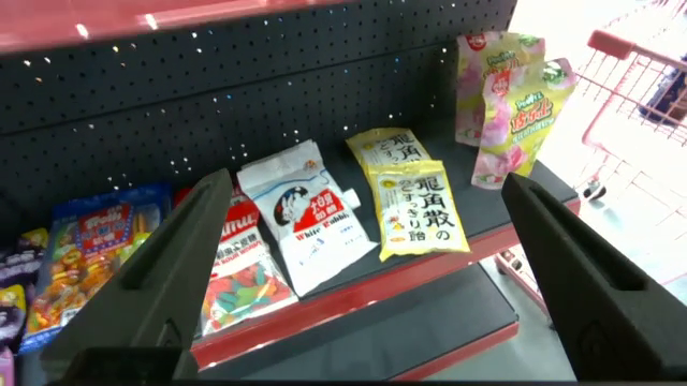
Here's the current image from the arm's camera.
If the robot pushed the red shelf lip sideways toward the yellow packet at pixel (419,219), would it push to the right or left, as seen by the camera?

right

Suppose a light puff of air blows the yellow packet at pixel (419,219) slightly toward the camera's left. Do the yellow packet at pixel (419,219) and the red shelf lip end up closer together or further apart?

closer together

